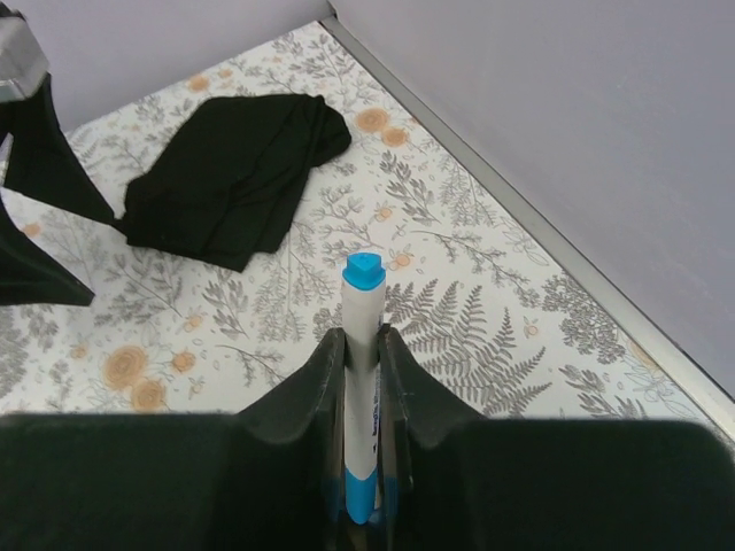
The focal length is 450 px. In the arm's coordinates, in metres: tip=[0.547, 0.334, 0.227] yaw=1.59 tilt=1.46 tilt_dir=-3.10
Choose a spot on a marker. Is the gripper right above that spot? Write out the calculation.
Marker: at (363, 276)
Where the gripper would land: (363, 338)
Error right in the image: about 0.004 m
Error up in the image: about 0.006 m
Image right, in the arm's axes = (cos(yaw), sin(yaw)) = (cos(1.59), sin(1.59)) = (-0.019, 1.000)
Image up, in the arm's axes = (-sin(yaw), cos(yaw)) = (-1.000, -0.019)
Move = error right * image right + error up * image up = 0.004 * (-0.019, 1.000) + 0.006 * (-1.000, -0.019) = (-0.006, 0.004) m
New position = tip + move = (0.547, 0.334) + (-0.006, 0.004) = (0.541, 0.338) m
Length of the move = sqrt((-0.006)^2 + 0.004^2) = 0.007 m
Lined up (within 0.02 m)? 0.007 < 0.02, so yes
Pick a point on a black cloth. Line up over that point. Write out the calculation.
Black cloth: at (218, 198)
Where the gripper would land: (363, 338)
Error right in the image: about -0.175 m
Error up in the image: about 0.252 m
Image right, in the arm's axes = (cos(yaw), sin(yaw)) = (cos(1.59), sin(1.59)) = (-0.019, 1.000)
Image up, in the arm's axes = (-sin(yaw), cos(yaw)) = (-1.000, -0.019)
Move = error right * image right + error up * image up = -0.175 * (-0.019, 1.000) + 0.252 * (-1.000, -0.019) = (-0.249, -0.180) m
New position = tip + move = (0.547, 0.334) + (-0.249, -0.180) = (0.298, 0.154) m
Length of the move = sqrt((-0.249)^2 + (-0.180)^2) = 0.307 m
Lined up before the move (within 0.02 m)? 0.307 >= 0.02, so no
